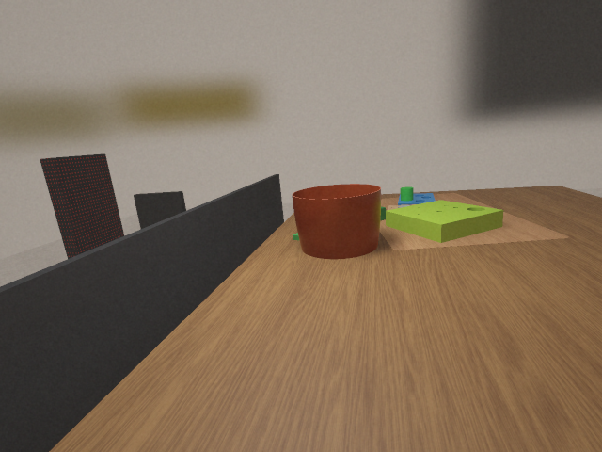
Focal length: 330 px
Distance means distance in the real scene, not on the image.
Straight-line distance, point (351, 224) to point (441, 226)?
219 mm

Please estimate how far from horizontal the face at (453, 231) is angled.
90 degrees

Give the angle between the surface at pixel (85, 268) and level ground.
90 degrees

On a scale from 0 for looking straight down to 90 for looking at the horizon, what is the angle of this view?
75 degrees

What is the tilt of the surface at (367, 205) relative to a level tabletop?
88 degrees

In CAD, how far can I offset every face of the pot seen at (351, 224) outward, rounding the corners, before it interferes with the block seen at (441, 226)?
93 mm

